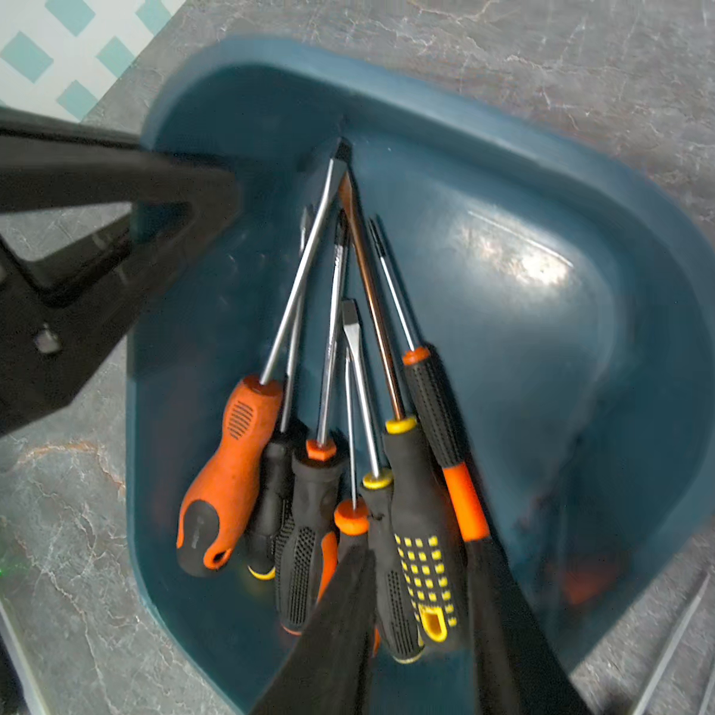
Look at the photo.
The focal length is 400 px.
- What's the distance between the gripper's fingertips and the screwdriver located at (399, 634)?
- 10.1 centimetres
